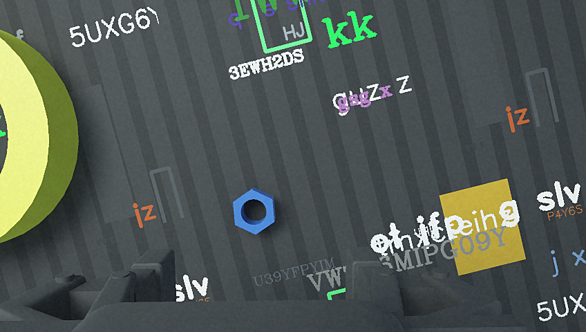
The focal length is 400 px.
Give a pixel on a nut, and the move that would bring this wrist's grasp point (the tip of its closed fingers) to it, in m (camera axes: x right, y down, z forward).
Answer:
[246,220], offset (-0.012, -0.010, 0.060)

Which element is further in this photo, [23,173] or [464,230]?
[464,230]

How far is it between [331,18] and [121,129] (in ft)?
0.393

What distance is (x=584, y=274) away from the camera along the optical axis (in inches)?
7.97

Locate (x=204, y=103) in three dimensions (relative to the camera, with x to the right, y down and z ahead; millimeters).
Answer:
(-44, -32, 201)

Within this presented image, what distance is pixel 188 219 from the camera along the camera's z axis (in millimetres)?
204

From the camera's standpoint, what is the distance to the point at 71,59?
0.659 feet

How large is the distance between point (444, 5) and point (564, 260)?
14.2 cm

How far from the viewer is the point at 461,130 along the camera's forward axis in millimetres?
199

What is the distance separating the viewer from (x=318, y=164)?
7.94 inches

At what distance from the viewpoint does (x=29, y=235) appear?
206 millimetres

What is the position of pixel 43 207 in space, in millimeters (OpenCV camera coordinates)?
(-122, 20, 195)

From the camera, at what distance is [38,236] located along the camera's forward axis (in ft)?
0.677

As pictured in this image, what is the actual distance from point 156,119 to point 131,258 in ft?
0.239

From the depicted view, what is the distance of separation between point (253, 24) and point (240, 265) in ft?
0.400

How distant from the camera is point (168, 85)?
0.201m

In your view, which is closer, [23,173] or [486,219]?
[23,173]
